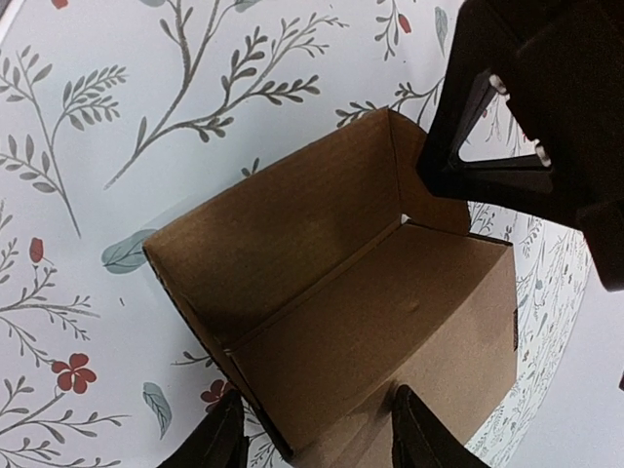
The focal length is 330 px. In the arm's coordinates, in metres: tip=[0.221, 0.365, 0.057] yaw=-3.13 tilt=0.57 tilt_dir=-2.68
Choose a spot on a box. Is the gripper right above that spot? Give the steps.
Box: pixel (326, 301)
Going straight down, the gripper lands at: (317, 403)
Gap right in the image ~ 0.022 m
Gap up in the image ~ 0.020 m
Image right, in the arm's axes = (cos(yaw), sin(yaw)) = (cos(-3.13), sin(-3.13)) = (-1.000, -0.012)
Image up, in the arm's axes = (-sin(yaw), cos(yaw)) = (0.012, -1.000)
Move = gap right * image right + gap up * image up = 0.022 * (-1.000, -0.012) + 0.020 * (0.012, -1.000) = (-0.022, -0.020) m
New position = tip + move = (0.221, 0.365) + (-0.022, -0.020) = (0.199, 0.345) m
Length of the move = sqrt((-0.022)**2 + (-0.020)**2) = 0.030 m
Lined up (within 0.02 m)? 0.030 >= 0.02, so no
